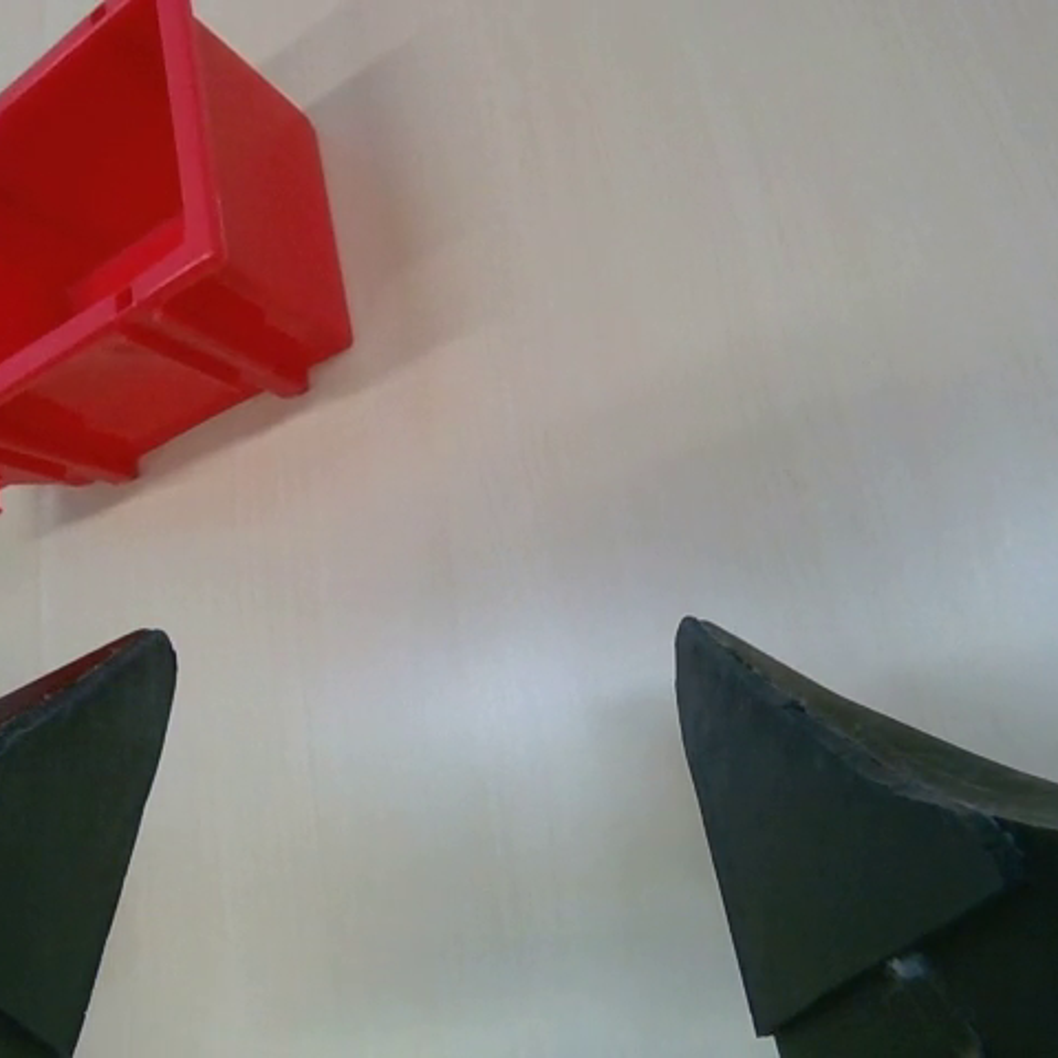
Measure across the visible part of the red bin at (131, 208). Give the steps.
Real size ≈ 13.9 cm
Edges: (55, 45), (155, 445)
Apparent size = √((155 − 55)² + (445 − 45)²) = 412 px
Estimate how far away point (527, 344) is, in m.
0.270
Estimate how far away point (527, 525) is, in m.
0.258
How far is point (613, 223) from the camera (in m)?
0.262
